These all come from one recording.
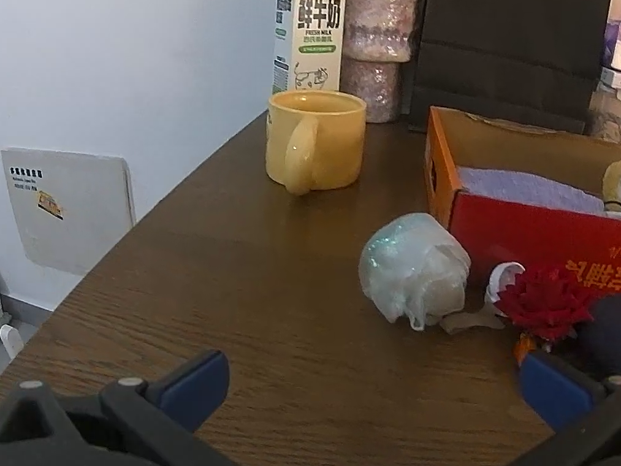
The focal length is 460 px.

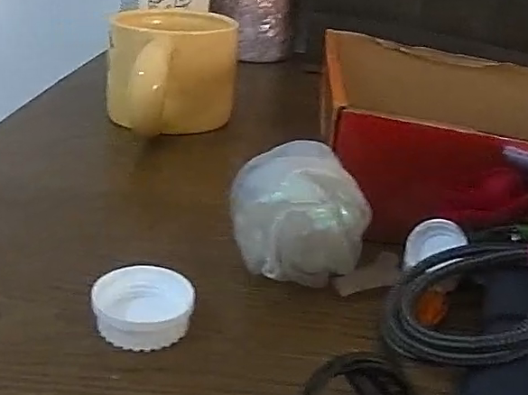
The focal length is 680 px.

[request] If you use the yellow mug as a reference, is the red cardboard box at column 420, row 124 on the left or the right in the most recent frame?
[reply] Right
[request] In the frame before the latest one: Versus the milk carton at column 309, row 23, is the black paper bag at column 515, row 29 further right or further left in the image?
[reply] Right
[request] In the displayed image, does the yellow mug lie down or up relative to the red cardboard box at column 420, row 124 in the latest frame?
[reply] Up
